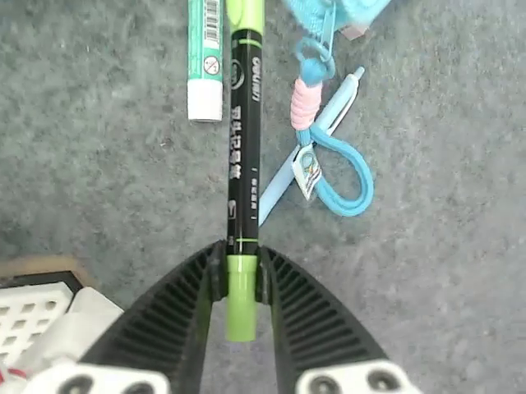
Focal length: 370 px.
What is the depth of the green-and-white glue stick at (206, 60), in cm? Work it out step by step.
Actual size ~ 1.9 cm
Endpoints: (187, 60), (222, 60)
Size in pixels = 222 - 187 = 35 px
Distance from the camera = focal length * actual size / size in pixels = 370 * 1.9 / 35 = 20.1 cm
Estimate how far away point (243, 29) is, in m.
0.132
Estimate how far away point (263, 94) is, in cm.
23.8
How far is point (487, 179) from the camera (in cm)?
32.4
